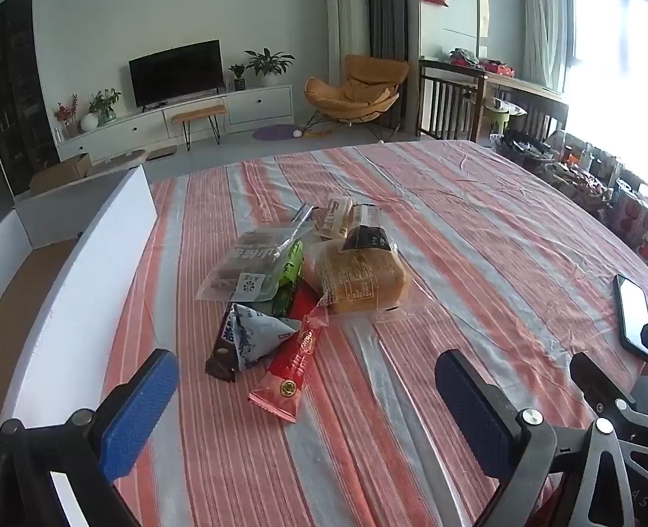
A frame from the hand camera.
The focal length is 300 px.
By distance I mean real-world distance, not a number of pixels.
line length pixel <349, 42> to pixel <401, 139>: 1.04 meters
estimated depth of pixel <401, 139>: 2.26 meters
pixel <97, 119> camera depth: 2.00 meters
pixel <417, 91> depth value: 2.15 meters
